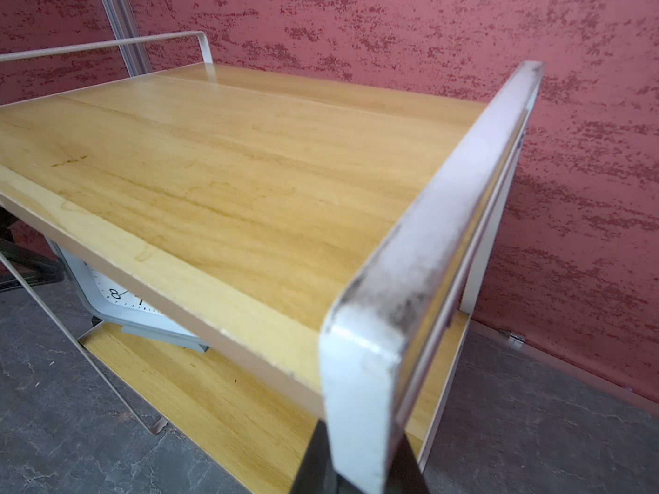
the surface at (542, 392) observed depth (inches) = 15.1
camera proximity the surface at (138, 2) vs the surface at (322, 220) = surface at (322, 220)
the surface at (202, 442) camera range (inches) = 8.9
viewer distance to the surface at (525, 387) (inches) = 15.4
